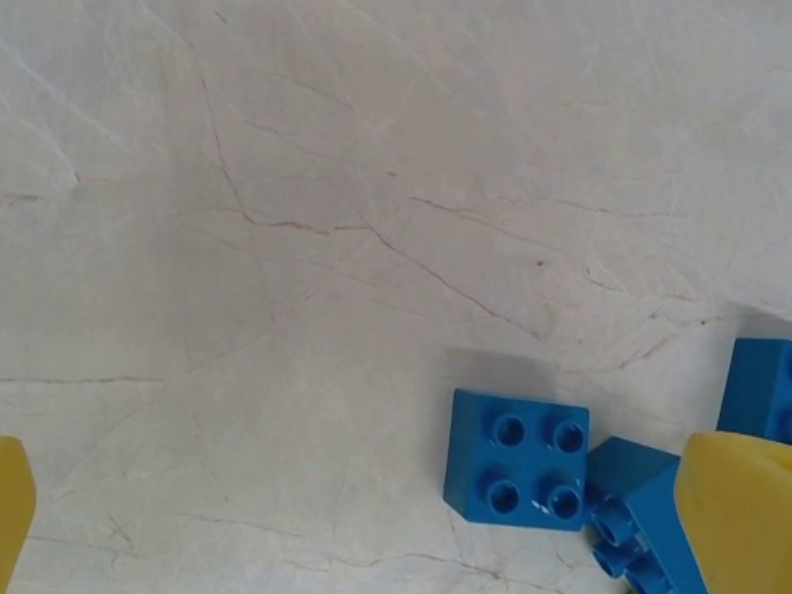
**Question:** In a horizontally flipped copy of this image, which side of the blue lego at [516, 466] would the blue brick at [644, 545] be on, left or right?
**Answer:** left

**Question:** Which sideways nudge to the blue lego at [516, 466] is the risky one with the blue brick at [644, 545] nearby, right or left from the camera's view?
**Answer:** right

